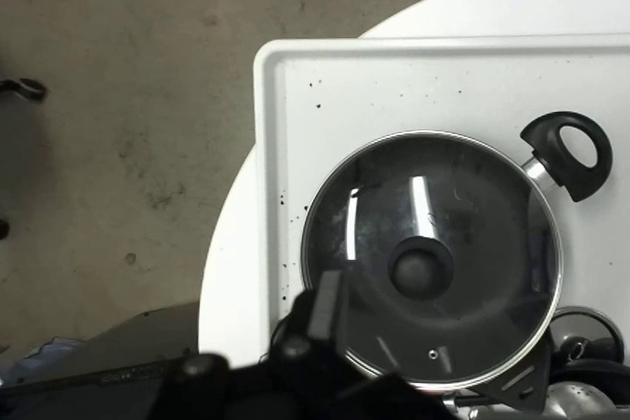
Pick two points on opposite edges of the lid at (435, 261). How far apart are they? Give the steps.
True size ≈ 24.7 cm
Edges: (302, 261), (559, 261)
Size in the image = 559 − 302 = 257 px
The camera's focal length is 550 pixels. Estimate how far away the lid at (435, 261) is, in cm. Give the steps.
Depth = focal length × true size / size in the image = 550 × 24.7 / 257 = 52.9 cm
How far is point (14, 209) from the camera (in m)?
1.586
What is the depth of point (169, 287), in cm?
153.2
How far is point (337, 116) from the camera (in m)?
0.616
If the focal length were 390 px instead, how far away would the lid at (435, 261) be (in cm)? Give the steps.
Depth = focal length × true size / size in the image = 390 × 24.7 / 257 = 37.5 cm
